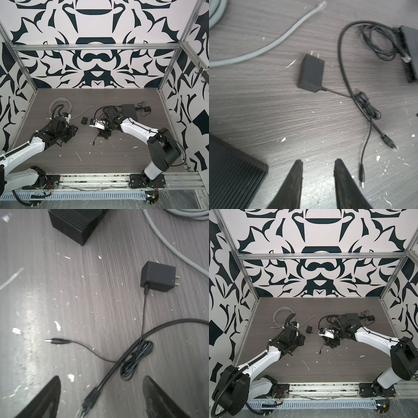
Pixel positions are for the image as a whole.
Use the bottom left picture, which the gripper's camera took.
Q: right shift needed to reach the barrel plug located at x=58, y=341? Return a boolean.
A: false
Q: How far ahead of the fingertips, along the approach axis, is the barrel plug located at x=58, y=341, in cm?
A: about 8.1 cm
